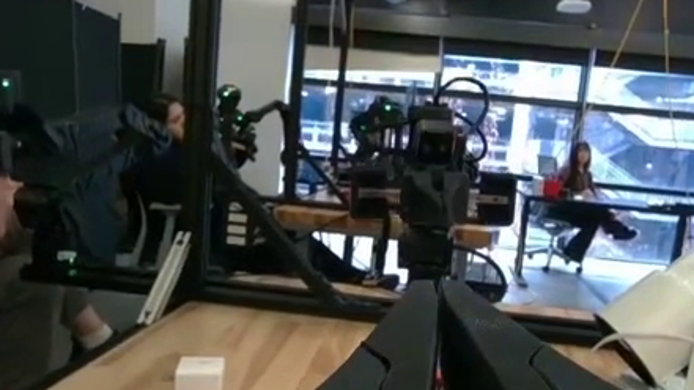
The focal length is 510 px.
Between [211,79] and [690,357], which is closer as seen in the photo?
[690,357]

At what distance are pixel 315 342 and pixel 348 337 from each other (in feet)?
0.167

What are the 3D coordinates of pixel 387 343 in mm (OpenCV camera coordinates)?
(6, 22, 73)

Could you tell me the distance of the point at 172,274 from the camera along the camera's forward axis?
0.765 meters

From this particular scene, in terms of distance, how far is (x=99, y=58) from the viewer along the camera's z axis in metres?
3.416

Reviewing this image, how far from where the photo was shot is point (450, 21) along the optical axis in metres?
4.142

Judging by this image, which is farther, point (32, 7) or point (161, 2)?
point (161, 2)

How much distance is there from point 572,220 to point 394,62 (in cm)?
193.4

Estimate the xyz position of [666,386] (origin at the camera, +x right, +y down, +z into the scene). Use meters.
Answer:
(0.360, 0.215, 0.529)

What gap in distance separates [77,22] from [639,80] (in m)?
3.978

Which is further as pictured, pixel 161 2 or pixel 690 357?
pixel 161 2

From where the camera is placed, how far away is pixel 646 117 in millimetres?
3887

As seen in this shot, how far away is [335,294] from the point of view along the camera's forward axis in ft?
2.599

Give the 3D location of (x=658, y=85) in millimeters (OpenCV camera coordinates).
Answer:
(2475, -872, 3848)

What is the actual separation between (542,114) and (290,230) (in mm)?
2985

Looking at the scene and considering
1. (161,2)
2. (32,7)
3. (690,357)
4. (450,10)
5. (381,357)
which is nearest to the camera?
(381,357)

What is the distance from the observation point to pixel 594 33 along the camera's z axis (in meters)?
3.924

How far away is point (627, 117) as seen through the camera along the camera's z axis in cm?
391.8

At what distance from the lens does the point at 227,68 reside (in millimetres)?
3777

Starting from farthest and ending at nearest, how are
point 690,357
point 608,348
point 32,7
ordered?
point 32,7, point 608,348, point 690,357

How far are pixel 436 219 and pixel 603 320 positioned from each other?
0.818ft

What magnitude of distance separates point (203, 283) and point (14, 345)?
39.11 inches

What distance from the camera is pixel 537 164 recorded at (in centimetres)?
409.6
